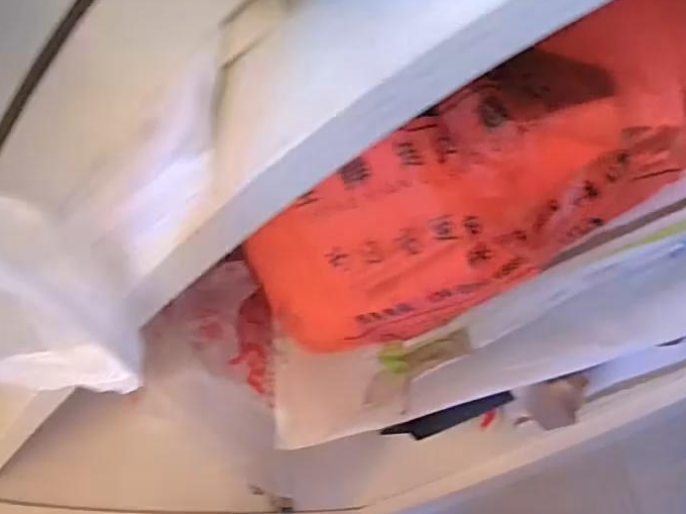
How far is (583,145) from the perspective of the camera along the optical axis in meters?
0.287

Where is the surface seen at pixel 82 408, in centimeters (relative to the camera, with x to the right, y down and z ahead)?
(-24.9, 12.7, 51.0)

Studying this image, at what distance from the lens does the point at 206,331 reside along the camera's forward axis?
49.4 centimetres

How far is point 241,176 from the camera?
0.158m

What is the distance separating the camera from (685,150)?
299mm

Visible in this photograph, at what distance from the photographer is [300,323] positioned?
0.430m

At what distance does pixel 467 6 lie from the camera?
122 mm

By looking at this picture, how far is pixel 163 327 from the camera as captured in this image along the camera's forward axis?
0.499 m

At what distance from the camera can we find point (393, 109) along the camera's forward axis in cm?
14.0

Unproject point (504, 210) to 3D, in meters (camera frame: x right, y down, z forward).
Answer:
(0.085, -0.025, 0.313)

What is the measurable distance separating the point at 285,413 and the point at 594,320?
0.277 metres

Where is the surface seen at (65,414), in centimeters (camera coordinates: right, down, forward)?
(-26.9, 13.3, 51.2)

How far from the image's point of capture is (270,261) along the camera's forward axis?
0.414 meters

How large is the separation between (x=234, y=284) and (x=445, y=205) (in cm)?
23.8
